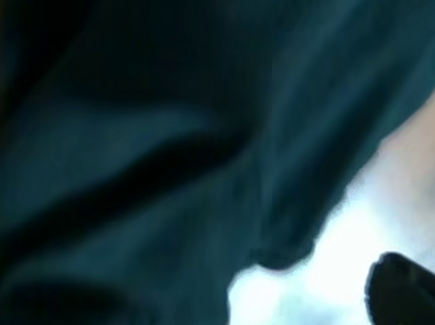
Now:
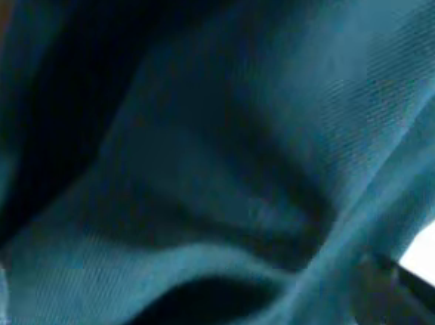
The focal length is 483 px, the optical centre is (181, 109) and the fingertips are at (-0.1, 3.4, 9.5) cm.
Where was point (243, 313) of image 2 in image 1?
[223, 162]
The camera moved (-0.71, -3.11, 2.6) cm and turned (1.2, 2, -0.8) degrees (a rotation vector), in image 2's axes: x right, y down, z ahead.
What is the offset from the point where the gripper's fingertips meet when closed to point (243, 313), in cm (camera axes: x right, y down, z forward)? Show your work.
Same point in image 1: (223, 162)
Lens distortion: small
Without the rotation = (223, 162) rotated by (-1.2, -2, 0.8) degrees = (205, 173)
Disparity in y = 173 - 313 = -140 px
Pixels from centre = 173 - 109 = 64 px
Depth = (focal length · move down - pixels from centre · move ahead) / disparity = (483 · (-3.11) - 64 · 2.6) / (-140) = (-1502.13 - 166.4) / (-140) = -1668.53 / (-140) = 11.9 cm
Right of the camera = (x - centre x) · depth / focal length = (243 - 181) · 11.9 / 483 = 1.5 cm
Down from the camera = (y - centre y) · depth / focal length = (313 - 109) · 11.9 / 483 = 5.0 cm
From the fingertips = (right, down, depth) - fingertips = (1.5, 5.0, 11.9) - (-0.1, 3.4, 9.5) = (1.6, 1.6, 2.4) cm
Is that point where the fingertips would close? no
